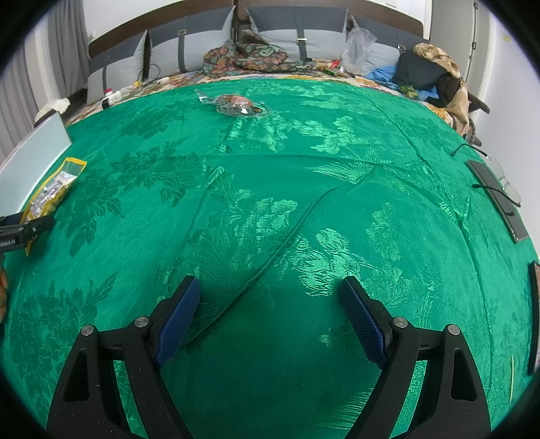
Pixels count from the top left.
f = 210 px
Tell me the distance from the viewpoint to the spot at pixel (185, 317). (Unit: centimetres)
8.6
how far past the spot at pixel (201, 177) is the spot at pixel (433, 155), depth-wise
(Unit: centimetres)
3.3
Of the spot at pixel (355, 101) and the spot at pixel (164, 222), which lies nearer to the camera?
spot at pixel (164, 222)
How far is the spot at pixel (355, 101) located from the spot at pixel (201, 177), in centimetres?
32.3
